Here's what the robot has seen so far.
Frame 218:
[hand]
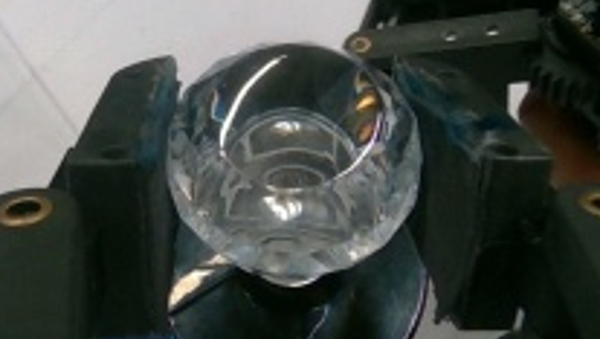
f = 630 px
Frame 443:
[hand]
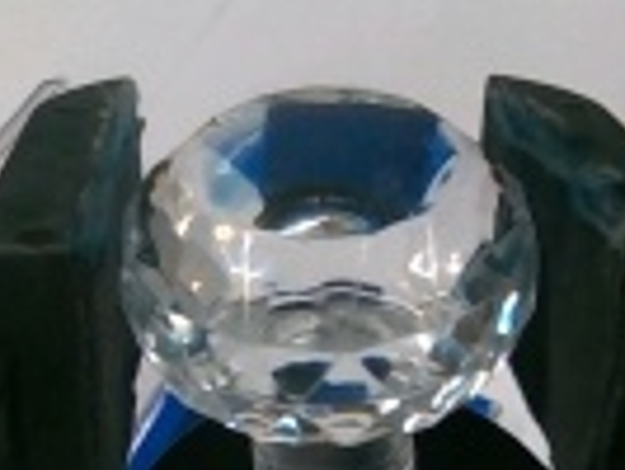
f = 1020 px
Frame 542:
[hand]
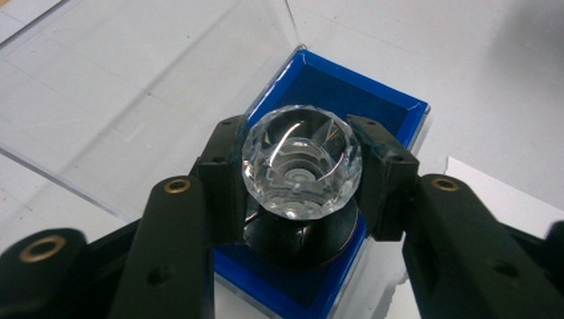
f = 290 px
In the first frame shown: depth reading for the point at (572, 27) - 148 millimeters
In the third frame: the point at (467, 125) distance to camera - 173 millimeters
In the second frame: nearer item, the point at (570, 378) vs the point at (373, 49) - The point at (570, 378)
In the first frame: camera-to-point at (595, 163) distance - 169 millimeters
